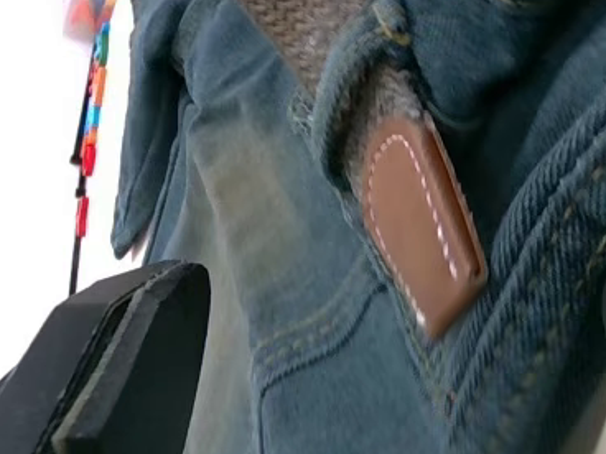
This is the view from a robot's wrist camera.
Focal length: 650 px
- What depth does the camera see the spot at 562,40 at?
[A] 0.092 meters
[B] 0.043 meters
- A
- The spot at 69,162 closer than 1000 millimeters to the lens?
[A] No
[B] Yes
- B
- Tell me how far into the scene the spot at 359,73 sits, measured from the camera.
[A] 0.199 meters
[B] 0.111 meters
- B
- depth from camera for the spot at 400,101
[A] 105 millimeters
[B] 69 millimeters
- A
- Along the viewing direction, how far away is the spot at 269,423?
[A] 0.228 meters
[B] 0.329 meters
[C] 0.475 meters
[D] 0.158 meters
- D
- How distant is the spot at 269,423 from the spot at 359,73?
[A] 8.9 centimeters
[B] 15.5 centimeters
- A
